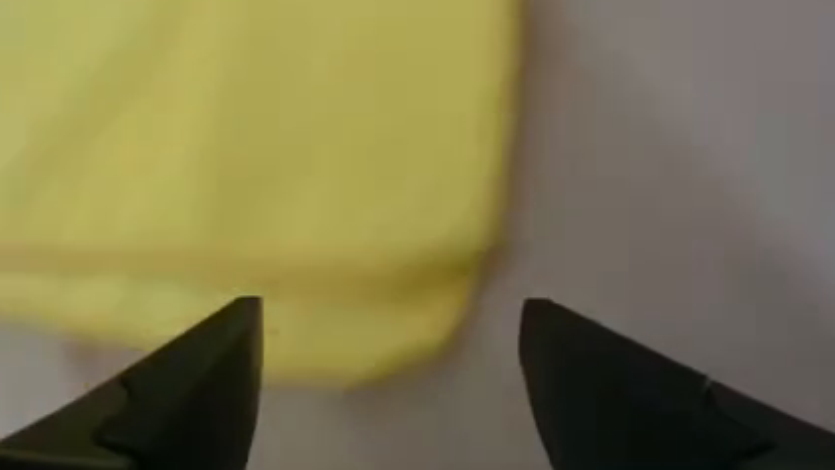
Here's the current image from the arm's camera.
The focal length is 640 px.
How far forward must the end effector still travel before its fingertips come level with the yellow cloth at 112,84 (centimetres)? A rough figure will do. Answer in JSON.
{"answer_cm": 9}
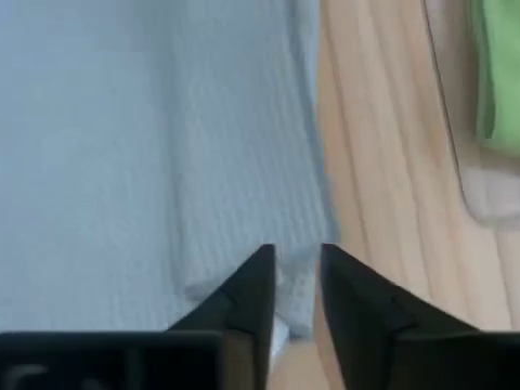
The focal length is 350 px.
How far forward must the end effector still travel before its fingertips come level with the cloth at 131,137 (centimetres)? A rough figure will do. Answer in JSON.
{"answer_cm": 12}
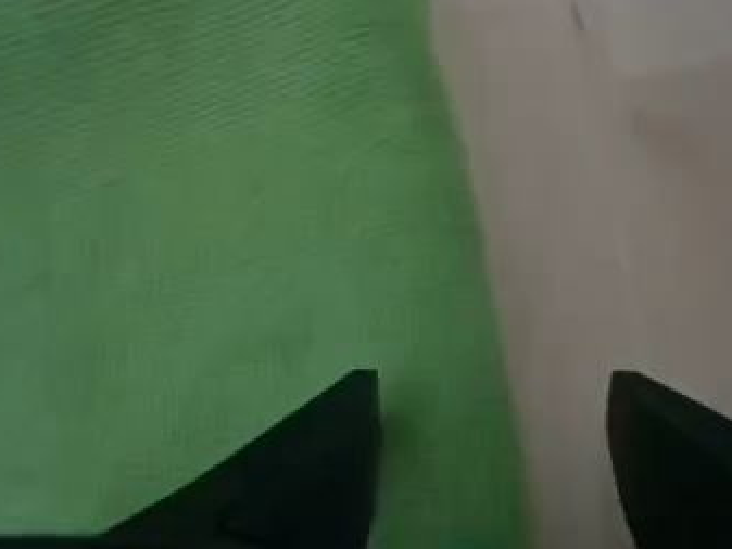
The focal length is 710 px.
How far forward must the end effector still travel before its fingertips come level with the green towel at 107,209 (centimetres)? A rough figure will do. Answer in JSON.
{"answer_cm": 6}
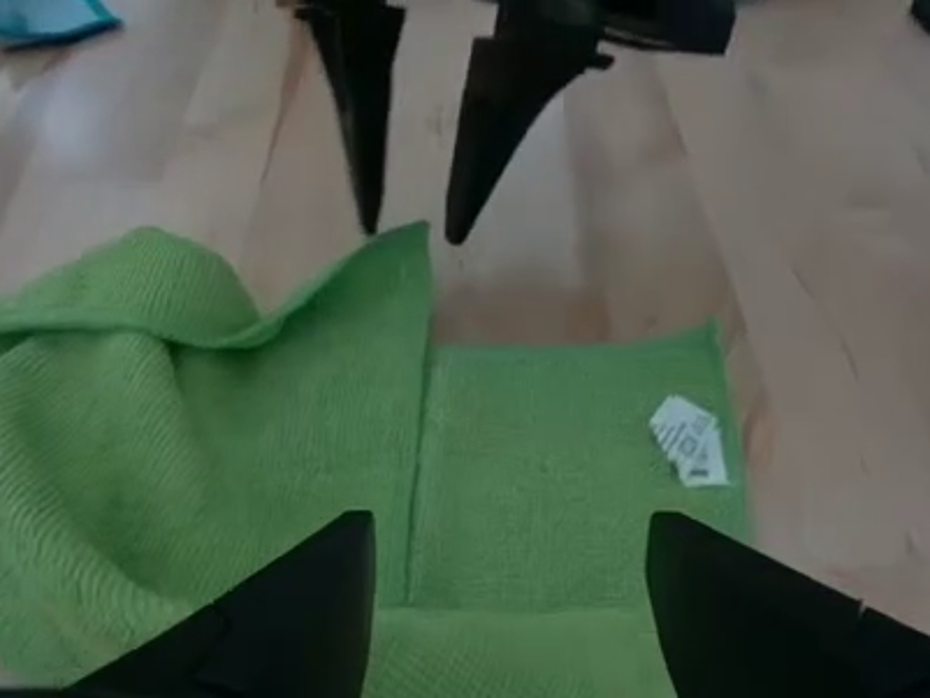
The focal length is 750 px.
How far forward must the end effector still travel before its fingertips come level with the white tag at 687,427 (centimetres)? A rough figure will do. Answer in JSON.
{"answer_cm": 12}
